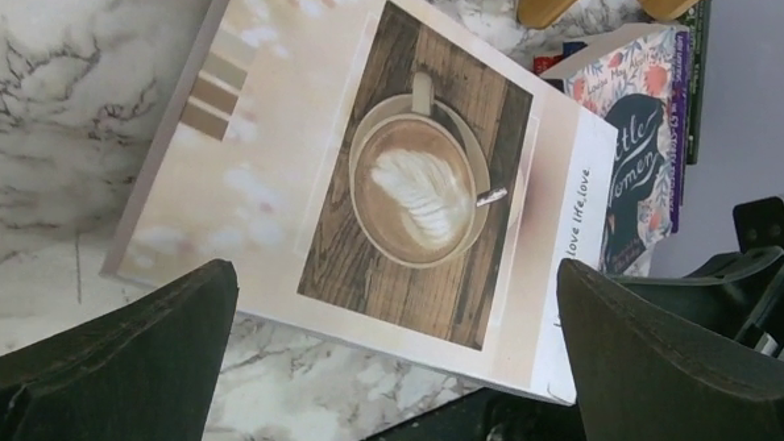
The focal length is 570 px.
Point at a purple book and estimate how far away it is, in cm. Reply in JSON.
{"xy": [677, 124], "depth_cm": 52.3}
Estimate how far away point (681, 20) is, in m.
0.534
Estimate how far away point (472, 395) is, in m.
0.486
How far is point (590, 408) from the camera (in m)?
0.120
